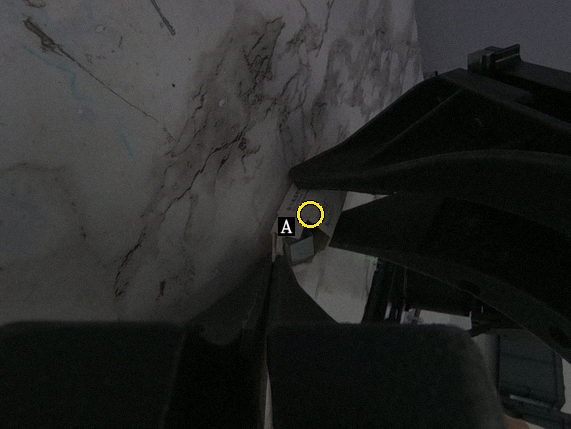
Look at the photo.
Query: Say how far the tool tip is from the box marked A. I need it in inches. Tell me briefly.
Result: The straight-line distance between the gripper tips and the box marked A is 1.0 inches.
